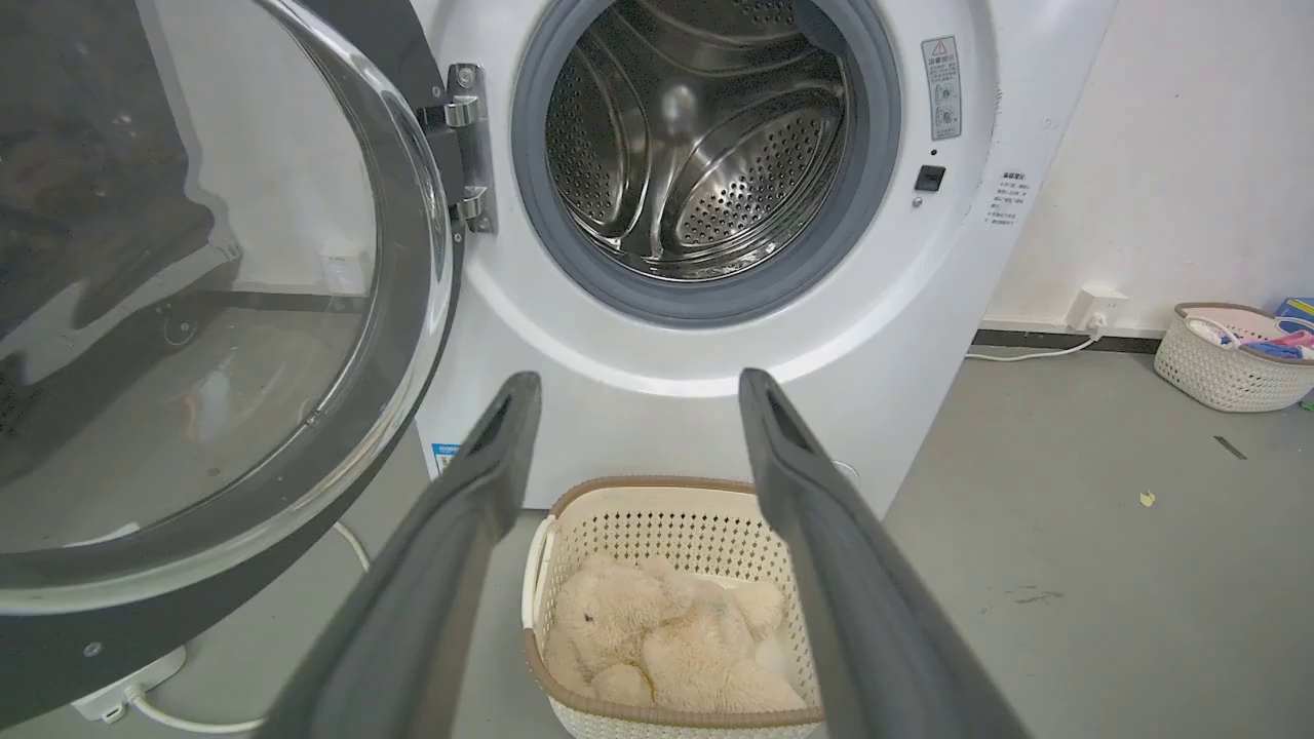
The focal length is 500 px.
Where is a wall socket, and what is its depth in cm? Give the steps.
Location: (1102, 301)
Endpoints: (1082, 332), (1110, 286)
Size in pixels = √((1110 − 1082)² + (332 − 286)²) = 54 px
Physical size ≈ 11.4 cm
Distance from the camera = focal length × physical size ÷ size in pixels = 500 × 11.4 ÷ 54 = 105.6 cm
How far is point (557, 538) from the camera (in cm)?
52.0
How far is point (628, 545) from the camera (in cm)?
59.3
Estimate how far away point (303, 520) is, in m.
0.271
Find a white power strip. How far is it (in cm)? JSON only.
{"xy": [111, 706], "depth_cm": 46.0}
